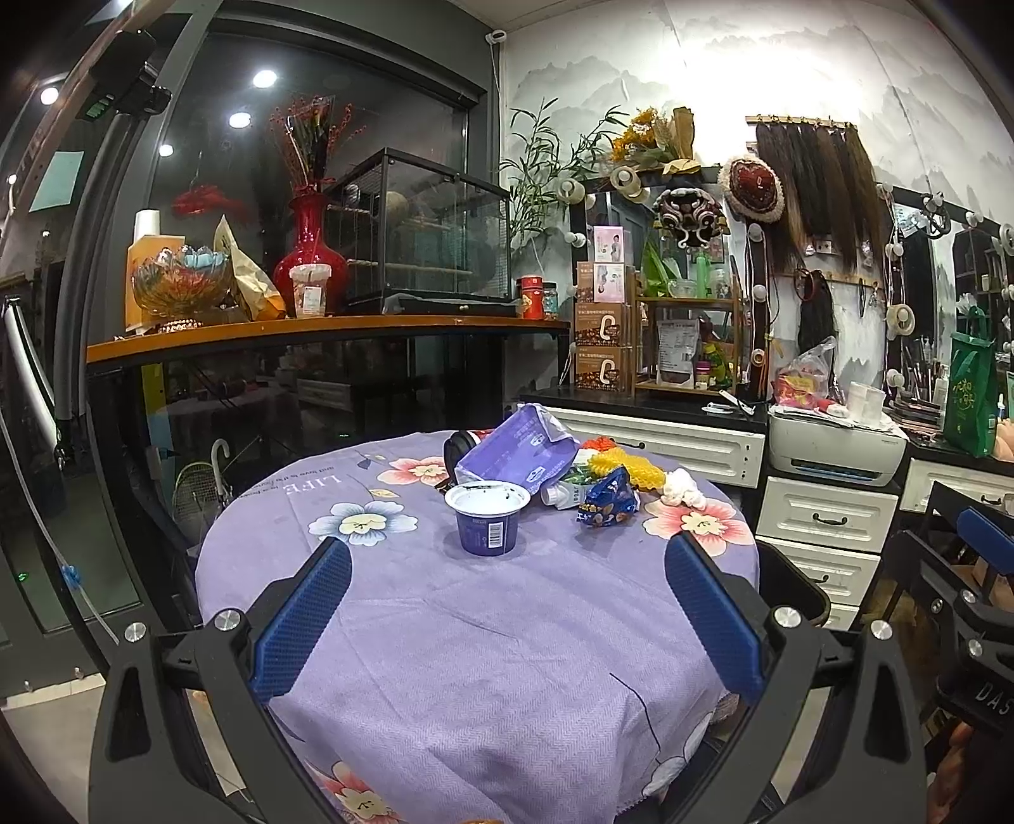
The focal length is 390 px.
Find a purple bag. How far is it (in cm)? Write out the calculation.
Position in the image: (517, 450)
Edges: (491, 431), (540, 487)
Size in the image = √((540 − 491)² + (487 − 431)²) = 74 px
Physical size ≈ 9.9 cm
Depth = focal length × physical size ÷ size in the image = 390 × 9.9 ÷ 74 = 52.2 cm
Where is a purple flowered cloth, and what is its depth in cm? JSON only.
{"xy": [476, 634], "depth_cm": 27.3}
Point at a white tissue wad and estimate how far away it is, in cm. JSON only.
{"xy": [683, 488], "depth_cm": 49.2}
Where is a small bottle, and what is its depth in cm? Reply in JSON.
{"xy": [561, 493], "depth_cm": 48.5}
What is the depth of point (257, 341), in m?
0.620
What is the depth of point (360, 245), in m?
0.999
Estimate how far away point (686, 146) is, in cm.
101.1
